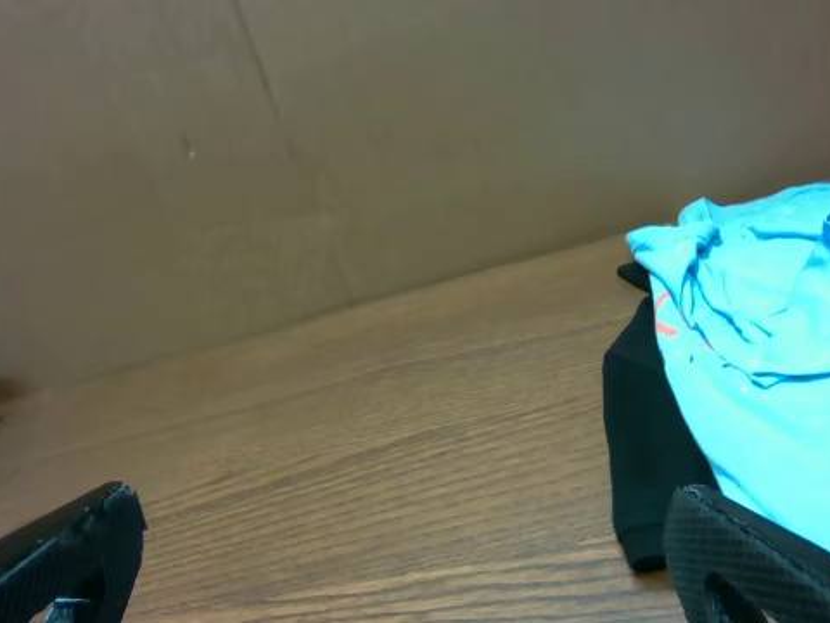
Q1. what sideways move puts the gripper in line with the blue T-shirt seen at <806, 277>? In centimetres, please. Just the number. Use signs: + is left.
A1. -27.5

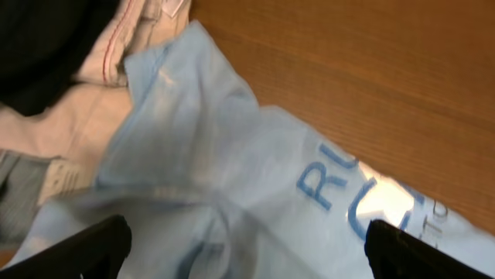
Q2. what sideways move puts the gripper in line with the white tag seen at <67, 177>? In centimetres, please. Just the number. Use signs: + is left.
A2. 10.2

